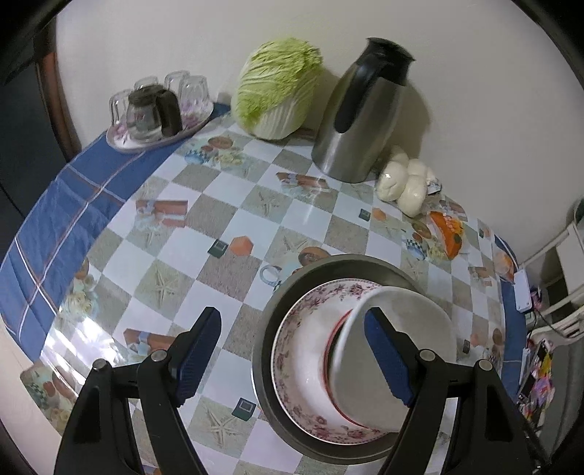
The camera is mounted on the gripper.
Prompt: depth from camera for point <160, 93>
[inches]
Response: 11

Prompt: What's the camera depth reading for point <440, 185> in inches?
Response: 15

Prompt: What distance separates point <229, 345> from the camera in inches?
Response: 9

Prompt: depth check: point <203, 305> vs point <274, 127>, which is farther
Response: point <274, 127>

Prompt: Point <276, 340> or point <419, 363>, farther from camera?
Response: point <276, 340>

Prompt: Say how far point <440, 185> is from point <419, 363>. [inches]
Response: 17

